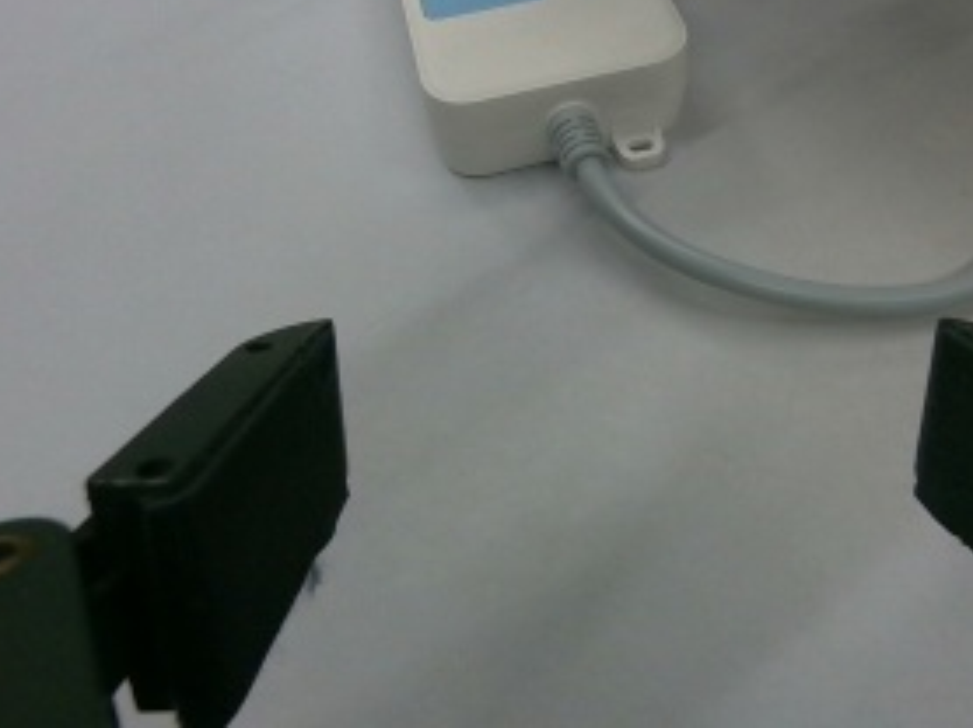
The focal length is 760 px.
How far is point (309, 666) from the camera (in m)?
0.145
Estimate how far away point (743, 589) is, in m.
0.148
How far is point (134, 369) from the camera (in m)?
0.184
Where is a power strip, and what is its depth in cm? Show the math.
Pixel: (540, 12)
Edges: (410, 32), (679, 20)
Apparent size = √((679 − 410)² + (32 − 20)²) = 269 px
Physical size ≈ 7.1 cm
Distance from the camera = focal length × physical size / apparent size = 760 × 7.1 / 269 = 20.1 cm
